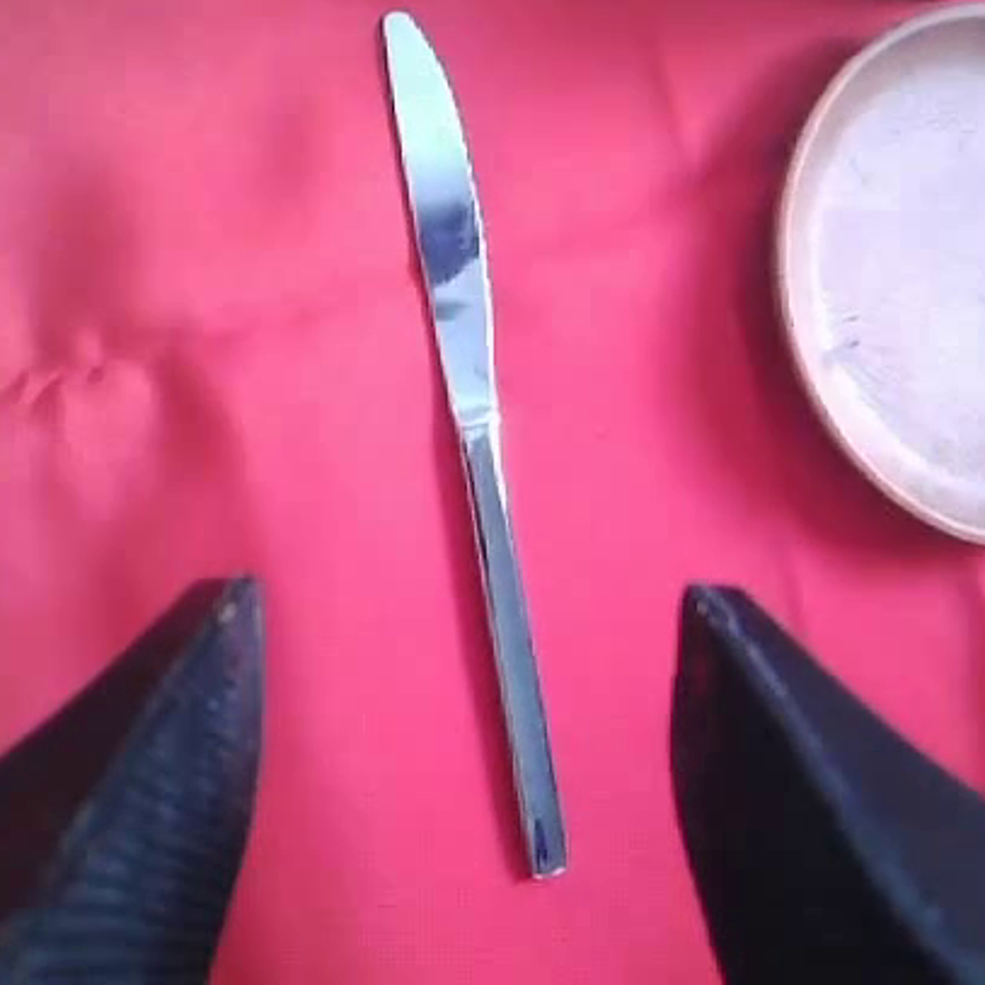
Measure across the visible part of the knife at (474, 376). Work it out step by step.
Real size ~ 21.0 cm
Edge pixels: (410, 14), (562, 870)
Size in pixels = sqrt((562 - 410)**2 + (870 - 14)**2) = 869 px
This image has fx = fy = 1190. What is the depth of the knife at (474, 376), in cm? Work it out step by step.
Distance = focal length * real size / size in pixels = 1190 * 21.0 / 869 = 28.8 cm
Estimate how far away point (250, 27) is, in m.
0.28
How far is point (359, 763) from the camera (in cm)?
27.4
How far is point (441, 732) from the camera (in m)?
0.28
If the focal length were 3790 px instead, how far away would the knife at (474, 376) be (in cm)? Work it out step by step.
Distance = focal length * real size / size in pixels = 3790 * 21.0 / 869 = 91.6 cm
